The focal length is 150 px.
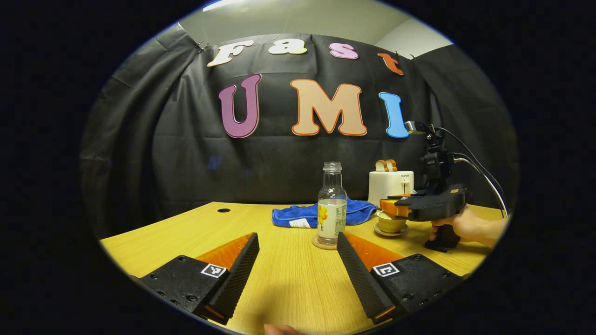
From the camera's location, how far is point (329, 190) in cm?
26.8

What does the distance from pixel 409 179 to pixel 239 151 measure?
67.6 cm

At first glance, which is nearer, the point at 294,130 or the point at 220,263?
the point at 220,263

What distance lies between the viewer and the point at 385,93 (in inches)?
23.69

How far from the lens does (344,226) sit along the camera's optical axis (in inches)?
10.51

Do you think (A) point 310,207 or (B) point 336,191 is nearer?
(B) point 336,191

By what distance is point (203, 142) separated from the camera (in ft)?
1.93

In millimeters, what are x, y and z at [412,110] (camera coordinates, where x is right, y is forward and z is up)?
(671, 610, 399)

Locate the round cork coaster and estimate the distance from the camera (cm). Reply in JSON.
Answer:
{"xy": [323, 244], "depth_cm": 26.4}

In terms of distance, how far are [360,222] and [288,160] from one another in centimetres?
37.8

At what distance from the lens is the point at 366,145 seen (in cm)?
62.2

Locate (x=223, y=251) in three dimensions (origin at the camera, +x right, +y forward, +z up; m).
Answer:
(-0.059, 0.092, -0.074)

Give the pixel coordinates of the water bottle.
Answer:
(331, 204)

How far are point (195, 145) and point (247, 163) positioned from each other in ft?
0.96

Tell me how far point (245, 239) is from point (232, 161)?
54.7 centimetres

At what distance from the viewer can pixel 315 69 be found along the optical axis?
0.59 m

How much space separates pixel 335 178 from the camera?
0.27 meters

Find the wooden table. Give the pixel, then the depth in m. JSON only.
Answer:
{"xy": [186, 230], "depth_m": 0.294}

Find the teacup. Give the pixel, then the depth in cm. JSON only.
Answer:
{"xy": [391, 224], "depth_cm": 25.9}

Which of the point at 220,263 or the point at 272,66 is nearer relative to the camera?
the point at 220,263

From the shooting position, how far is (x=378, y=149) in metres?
0.63
